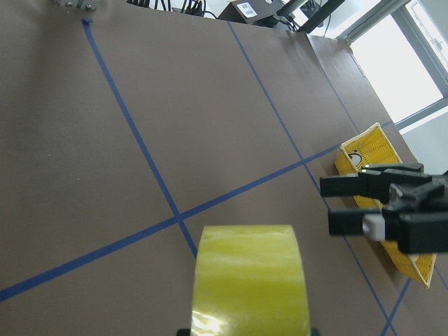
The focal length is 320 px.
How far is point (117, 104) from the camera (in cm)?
49.7
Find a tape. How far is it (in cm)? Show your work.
Location: (249, 292)
Edge pixels: (194, 280), (304, 280)
Span in the image = 304 - 194 = 110 px
True span ≈ 4.7 cm
Depth = focal length * true span / span in the image = 320 * 4.7 / 110 = 13.7 cm
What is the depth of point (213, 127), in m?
0.618
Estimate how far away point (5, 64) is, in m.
0.413
